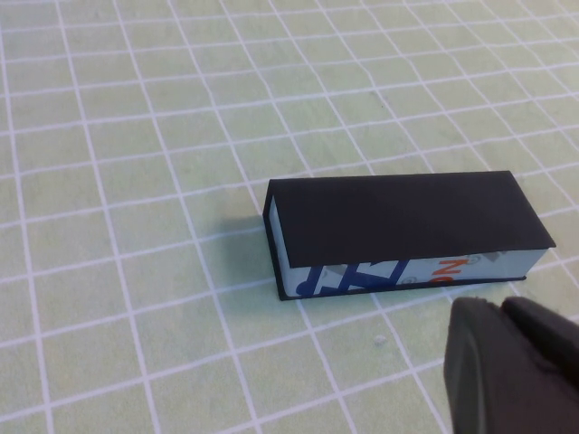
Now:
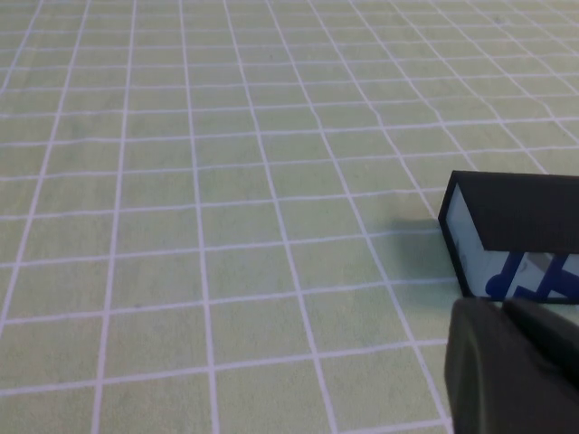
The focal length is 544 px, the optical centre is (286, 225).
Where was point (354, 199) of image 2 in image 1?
[185, 199]
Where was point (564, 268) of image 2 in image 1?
[358, 271]
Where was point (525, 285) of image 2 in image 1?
[328, 285]
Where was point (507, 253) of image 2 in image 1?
[309, 267]
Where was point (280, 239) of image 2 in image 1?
[111, 254]
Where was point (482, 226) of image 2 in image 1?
[289, 243]
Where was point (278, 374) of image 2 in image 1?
[111, 403]
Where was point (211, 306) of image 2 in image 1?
[43, 339]
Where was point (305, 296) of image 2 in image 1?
[136, 316]
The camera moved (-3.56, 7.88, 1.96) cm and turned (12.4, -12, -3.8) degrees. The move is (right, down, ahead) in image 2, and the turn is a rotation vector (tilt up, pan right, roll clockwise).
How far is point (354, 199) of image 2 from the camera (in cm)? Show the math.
In image 1: (185, 199)
Lens distortion: small
With the camera's turn undone = (185, 199) rotated by (-12.4, 12, 3.8) degrees = (298, 315)
Disparity in y = 315 − 199 = 116 px
Pixels from centre = 315 − 225 = 90 px
Depth = (focal length × move down − pixels from centre × move ahead) / disparity = (544 × 7.88 − 90 × 1.96) / 116 = (4286.72 − 176.4) / 116 = 4110.32 / 116 = 35.4 cm
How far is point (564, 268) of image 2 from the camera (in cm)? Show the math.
In image 1: (358, 271)
Lens distortion: small
With the camera's turn undone = (358, 271) rotated by (-12.4, 12, 3.8) degrees = (478, 409)
Disparity in y = 409 − 268 = 141 px
Pixels from centre = 409 − 225 = 184 px
Depth = (focal length × move down − pixels from centre × move ahead) / disparity = (544 × 7.88 − 184 × 1.96) / 141 = (4286.72 − 360.64) / 141 = 3926.08 / 141 = 27.8 cm
